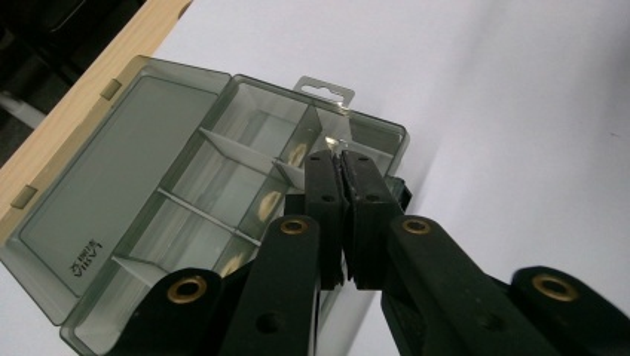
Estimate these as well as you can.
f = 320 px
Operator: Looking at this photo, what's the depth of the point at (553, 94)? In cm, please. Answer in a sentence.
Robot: The z-distance from the camera to the point at (553, 94) is 22.2 centimetres.
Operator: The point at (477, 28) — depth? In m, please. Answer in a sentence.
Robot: The distance from the camera to the point at (477, 28) is 0.255 metres.
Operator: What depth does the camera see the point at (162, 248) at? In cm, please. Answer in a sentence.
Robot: The distance from the camera to the point at (162, 248) is 23.3 centimetres.
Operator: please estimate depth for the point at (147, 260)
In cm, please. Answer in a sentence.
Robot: The z-distance from the camera to the point at (147, 260) is 22.4 centimetres.
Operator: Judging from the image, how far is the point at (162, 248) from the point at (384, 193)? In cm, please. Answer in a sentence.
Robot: The point at (162, 248) and the point at (384, 193) are 20.0 centimetres apart.
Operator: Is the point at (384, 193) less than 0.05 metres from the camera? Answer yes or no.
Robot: No.
